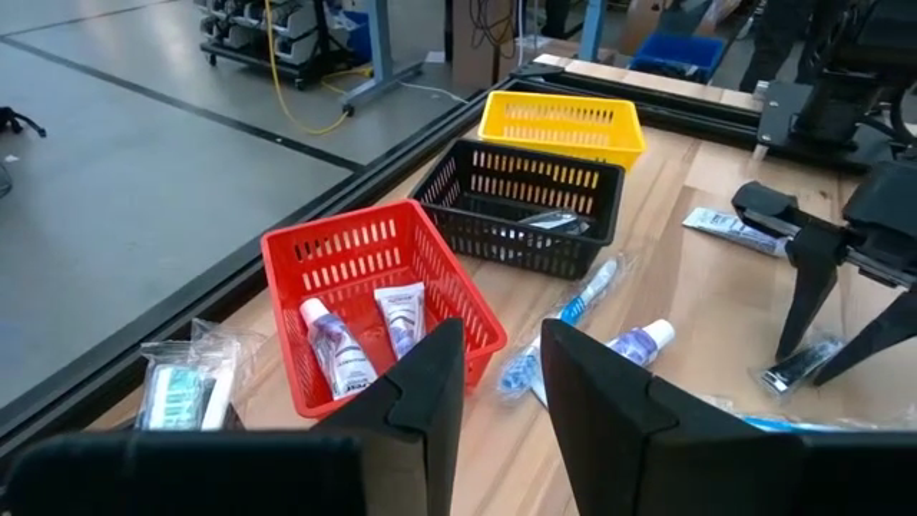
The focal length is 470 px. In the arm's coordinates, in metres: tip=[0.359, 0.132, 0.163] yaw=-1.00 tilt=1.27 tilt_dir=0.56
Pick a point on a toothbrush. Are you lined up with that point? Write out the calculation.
Toothbrush: at (582, 298)
Going straight down, the gripper lands: below the picture
Gap right in the picture ≈ 0.080 m
Gap up in the picture ≈ 0.177 m
Picture right, in the arm's axes = (cos(yaw), sin(yaw)) = (cos(-1.00), sin(-1.00)) = (0.540, -0.841)
Picture up, in the arm's axes = (-sin(yaw), cos(yaw)) = (0.841, 0.540)
Move = gap right * picture right + gap up * picture up = 0.080 * (0.540, -0.841) + 0.177 * (0.841, 0.540) = (0.192, 0.028) m
New position = tip + move = (0.359, 0.132) + (0.192, 0.028) = (0.551, 0.160) m
Length of the move = sqrt(0.192^2 + 0.028^2) = 0.194 m
Lined up (within 0.02 m)? 0.194 >= 0.02, so no
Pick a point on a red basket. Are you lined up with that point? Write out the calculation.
Red basket: at (376, 280)
Going straight down, the gripper lands: below the picture
Gap right in the picture ≈ -0.073 m
Gap up in the picture ≈ 0.200 m
Picture right, in the arm's axes = (cos(yaw), sin(yaw)) = (cos(-1.00), sin(-1.00)) = (0.540, -0.841)
Picture up, in the arm's axes = (-sin(yaw), cos(yaw)) = (0.841, 0.540)
Move = gap right * picture right + gap up * picture up = -0.073 * (0.540, -0.841) + 0.200 * (0.841, 0.540) = (0.129, 0.169) m
New position = tip + move = (0.359, 0.132) + (0.129, 0.169) = (0.488, 0.301) m
Length of the move = sqrt(0.129^2 + 0.169^2) = 0.213 m
Lined up (within 0.02 m)? 0.213 >= 0.02, so no
